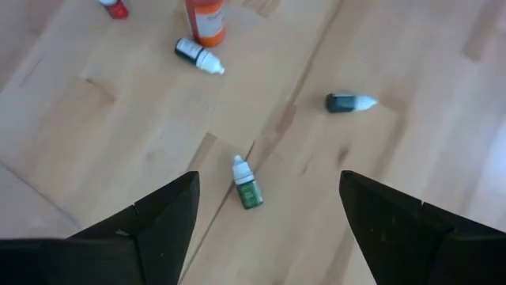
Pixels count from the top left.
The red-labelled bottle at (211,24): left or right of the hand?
left

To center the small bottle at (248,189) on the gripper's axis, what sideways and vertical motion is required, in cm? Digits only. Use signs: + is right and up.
-1.3, -6.5

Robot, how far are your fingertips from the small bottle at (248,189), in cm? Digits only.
12.4

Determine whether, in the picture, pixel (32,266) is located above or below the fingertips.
below

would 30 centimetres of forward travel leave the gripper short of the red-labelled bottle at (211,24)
nope

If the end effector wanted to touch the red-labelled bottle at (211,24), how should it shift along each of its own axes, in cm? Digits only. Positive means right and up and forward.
-4.4, 7.1, 13.6

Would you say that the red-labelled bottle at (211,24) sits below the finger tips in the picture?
nope

